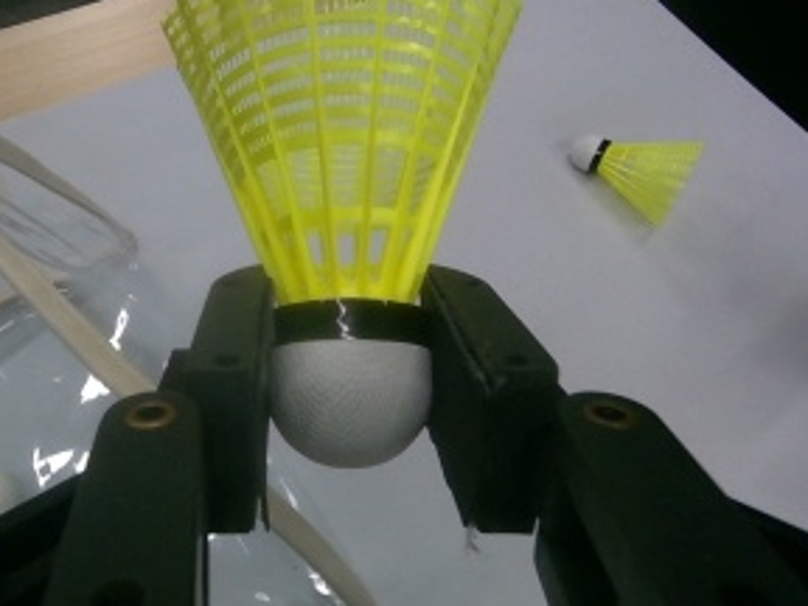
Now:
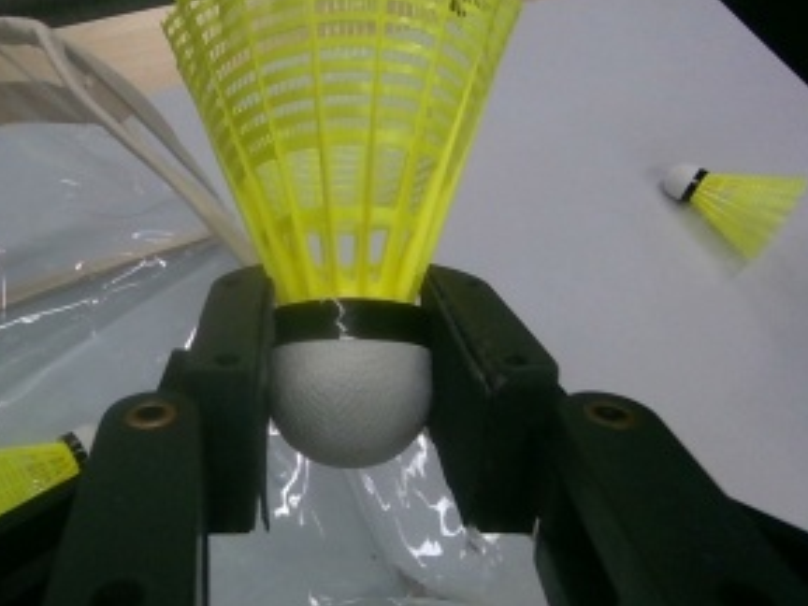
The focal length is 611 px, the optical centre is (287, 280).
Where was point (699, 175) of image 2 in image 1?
[603, 145]
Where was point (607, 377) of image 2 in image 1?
hidden
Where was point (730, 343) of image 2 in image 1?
[643, 311]
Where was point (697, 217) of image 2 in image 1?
[605, 187]
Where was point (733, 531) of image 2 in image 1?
on the gripper
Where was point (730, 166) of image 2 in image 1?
[632, 135]
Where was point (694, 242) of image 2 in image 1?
[604, 213]
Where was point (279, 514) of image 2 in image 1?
hidden
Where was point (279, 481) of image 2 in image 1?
hidden
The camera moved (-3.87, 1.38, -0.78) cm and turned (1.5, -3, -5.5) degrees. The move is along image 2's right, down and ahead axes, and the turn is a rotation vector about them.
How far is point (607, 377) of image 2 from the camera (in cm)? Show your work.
Match in image 1: hidden, so can't triangulate
Depth by eye ≈ 38.7 cm
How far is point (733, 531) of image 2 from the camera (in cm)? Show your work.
Match in image 1: it moves with the camera, so can't triangulate
Depth by eye ≈ 5.4 cm
